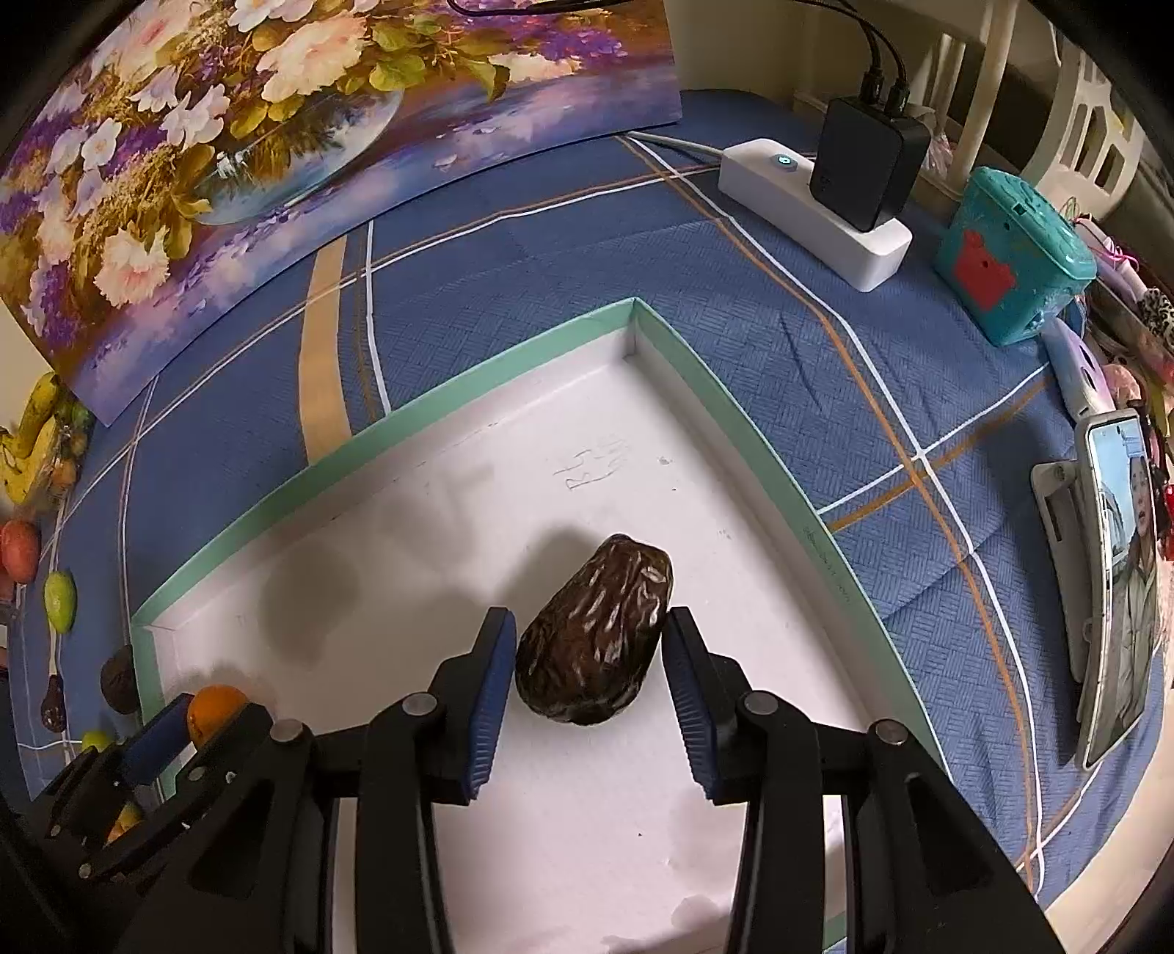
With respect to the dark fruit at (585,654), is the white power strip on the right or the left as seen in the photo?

Right.

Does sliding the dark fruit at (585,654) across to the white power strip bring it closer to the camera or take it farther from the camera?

Farther.

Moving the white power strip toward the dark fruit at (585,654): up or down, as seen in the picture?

Down.

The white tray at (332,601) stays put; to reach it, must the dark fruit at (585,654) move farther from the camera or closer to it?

Farther.

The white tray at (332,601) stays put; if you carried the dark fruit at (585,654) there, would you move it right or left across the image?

Left.

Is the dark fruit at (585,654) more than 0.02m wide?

Yep.

